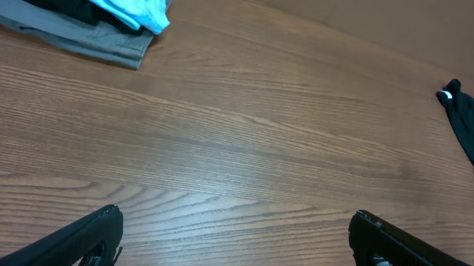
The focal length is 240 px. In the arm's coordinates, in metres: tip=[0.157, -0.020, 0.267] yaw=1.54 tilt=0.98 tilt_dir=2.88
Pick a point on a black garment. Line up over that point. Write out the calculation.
Black garment: at (86, 13)
Where the gripper would land: (169, 245)
Error right in the picture ≈ -0.179 m
Error up in the picture ≈ 0.324 m
Picture right, in the arm's axes = (cos(yaw), sin(yaw)) = (cos(1.54), sin(1.54)) = (0.031, 1.000)
Picture up, in the arm's axes = (-sin(yaw), cos(yaw)) = (-1.000, 0.031)
Move = error right × picture right + error up × picture up = -0.179 × (0.031, 1.000) + 0.324 × (-1.000, 0.031) = (-0.330, -0.169) m
New position = tip + move = (0.157, -0.020) + (-0.330, -0.169) = (-0.173, -0.189) m
Length of the move = √((-0.330)² + (-0.169)²) = 0.371 m
Lined up before moving (within 0.02 m)? 0.371 ≥ 0.02, so no
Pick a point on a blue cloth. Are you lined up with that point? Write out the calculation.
Blue cloth: at (138, 12)
Where the gripper would land: (169, 245)
Error right in the picture ≈ -0.106 m
Error up in the picture ≈ 0.349 m
Picture right, in the arm's axes = (cos(yaw), sin(yaw)) = (cos(1.54), sin(1.54)) = (0.031, 1.000)
Picture up, in the arm's axes = (-sin(yaw), cos(yaw)) = (-1.000, 0.031)
Move = error right × picture right + error up × picture up = -0.106 × (0.031, 1.000) + 0.349 × (-1.000, 0.031) = (-0.352, -0.095) m
New position = tip + move = (0.157, -0.020) + (-0.352, -0.095) = (-0.195, -0.115) m
Length of the move = √((-0.352)² + (-0.095)²) = 0.365 m
Lined up (within 0.02 m)? 0.365 ≥ 0.02, so no
